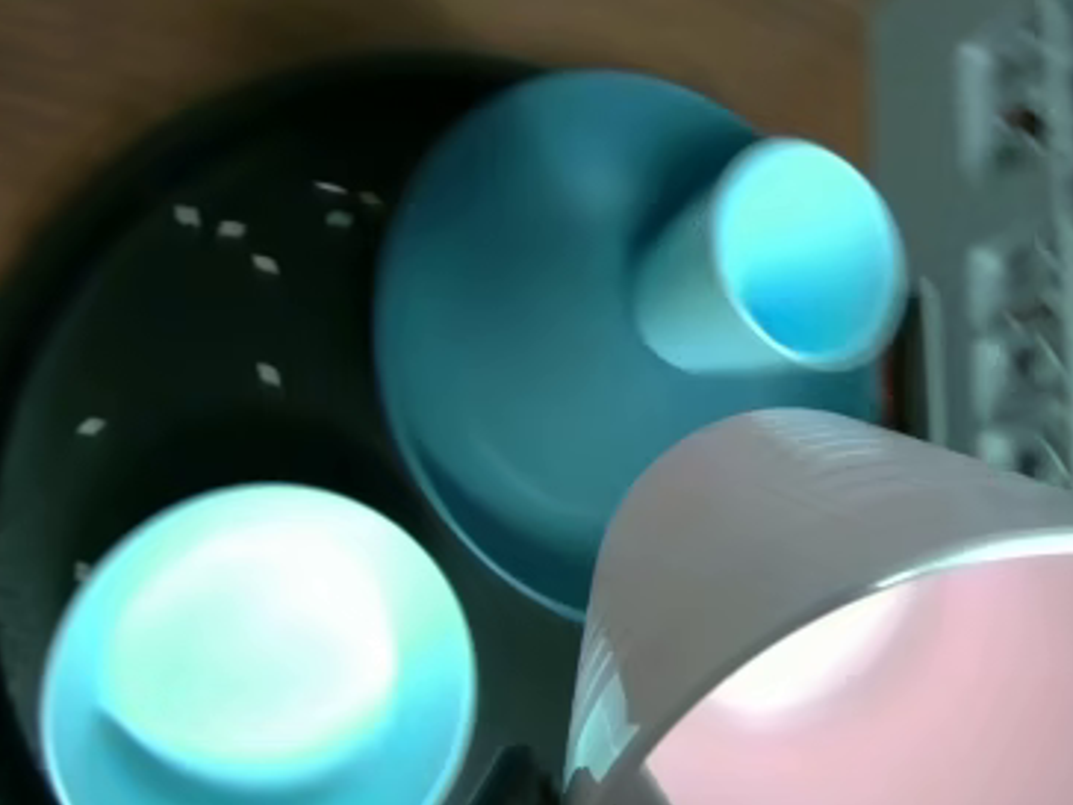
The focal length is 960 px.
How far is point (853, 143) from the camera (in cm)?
46.5
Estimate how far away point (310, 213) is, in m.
0.340
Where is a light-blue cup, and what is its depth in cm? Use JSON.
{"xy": [257, 697], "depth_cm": 31.3}
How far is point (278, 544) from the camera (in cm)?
31.0
